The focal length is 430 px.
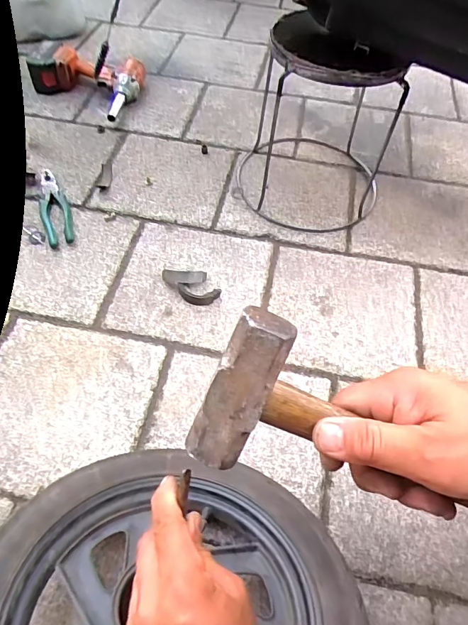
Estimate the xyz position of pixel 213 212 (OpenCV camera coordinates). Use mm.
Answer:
(-40, -188, 819)

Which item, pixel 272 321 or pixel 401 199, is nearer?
pixel 272 321

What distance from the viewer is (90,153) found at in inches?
34.69

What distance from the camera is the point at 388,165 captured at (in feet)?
3.112

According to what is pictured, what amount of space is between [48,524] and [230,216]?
0.586 metres

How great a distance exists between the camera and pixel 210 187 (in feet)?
2.791

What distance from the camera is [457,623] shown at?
476 millimetres

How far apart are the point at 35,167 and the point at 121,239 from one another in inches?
9.87

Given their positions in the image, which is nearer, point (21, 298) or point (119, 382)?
point (119, 382)

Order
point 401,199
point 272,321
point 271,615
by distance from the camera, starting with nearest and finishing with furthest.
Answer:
point 272,321, point 271,615, point 401,199

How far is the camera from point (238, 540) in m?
0.510

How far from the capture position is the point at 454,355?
2.223 feet

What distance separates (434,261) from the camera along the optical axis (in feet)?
2.578

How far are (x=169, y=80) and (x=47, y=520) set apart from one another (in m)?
0.983

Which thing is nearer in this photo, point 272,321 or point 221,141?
point 272,321

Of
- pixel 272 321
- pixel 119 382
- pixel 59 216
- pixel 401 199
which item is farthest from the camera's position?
pixel 401 199

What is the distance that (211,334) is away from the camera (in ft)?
2.218

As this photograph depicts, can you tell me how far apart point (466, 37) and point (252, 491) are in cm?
59.0

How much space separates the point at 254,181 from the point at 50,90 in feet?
1.703

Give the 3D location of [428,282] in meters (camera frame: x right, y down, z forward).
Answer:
(0.342, -0.053, 0.760)

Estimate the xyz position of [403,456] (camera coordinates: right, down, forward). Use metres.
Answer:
(0.099, 0.083, 0.252)

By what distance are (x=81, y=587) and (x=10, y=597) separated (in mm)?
62

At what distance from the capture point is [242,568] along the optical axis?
43.7 centimetres
